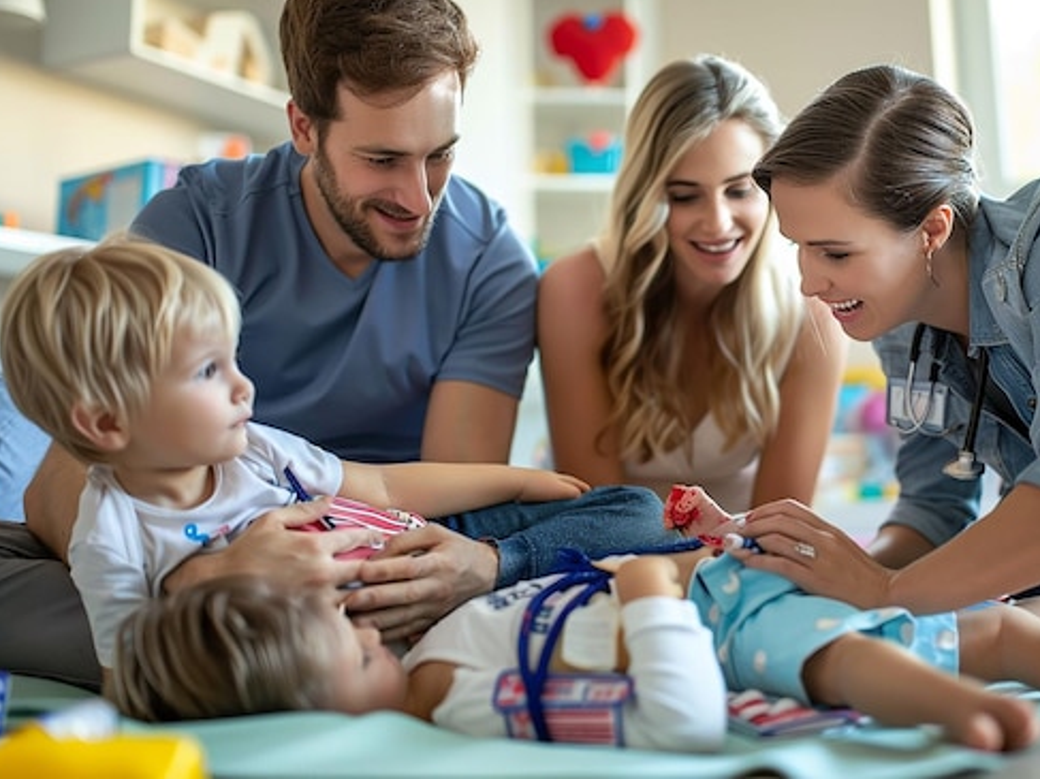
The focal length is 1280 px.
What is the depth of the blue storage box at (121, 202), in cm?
244.9
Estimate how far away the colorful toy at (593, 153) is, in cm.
370.5
